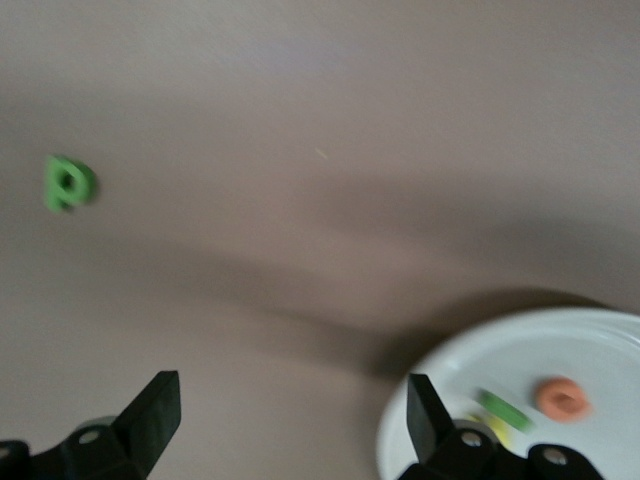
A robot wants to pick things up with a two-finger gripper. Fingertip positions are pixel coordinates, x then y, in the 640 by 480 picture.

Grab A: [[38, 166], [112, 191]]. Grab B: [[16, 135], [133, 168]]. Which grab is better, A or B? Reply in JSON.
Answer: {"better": "A", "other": "slips"}

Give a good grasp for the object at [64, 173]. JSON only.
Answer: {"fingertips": [[38, 173], [109, 202]]}

